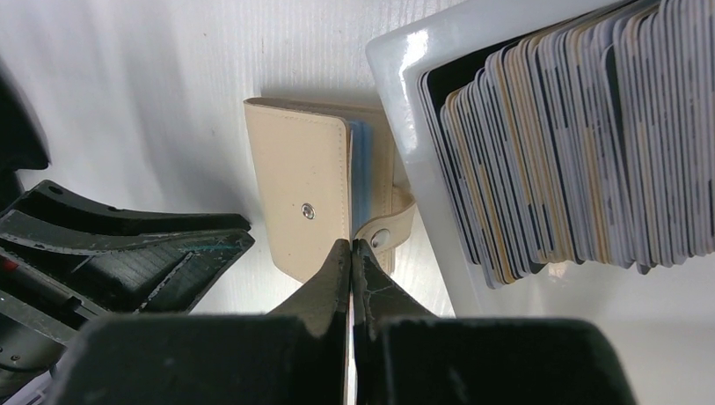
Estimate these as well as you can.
[request] How far away does point (599, 278) sit from the point where this was shot?
[A] 0.17 m
[B] 0.12 m
[reply] [A]
[request] Depth estimate for point (470, 99), please.
[A] 0.09 m
[B] 0.14 m
[reply] [A]
[request] Camera-to-point (383, 181) range?
[A] 0.25 m
[B] 0.18 m
[reply] [B]
[request] In this picture, how far from the camera is point (226, 186)?
[A] 0.25 m
[B] 0.18 m
[reply] [A]
[request] which one closer to camera, point (602, 341) or point (240, 210)?
[A] point (602, 341)
[B] point (240, 210)
[reply] [A]
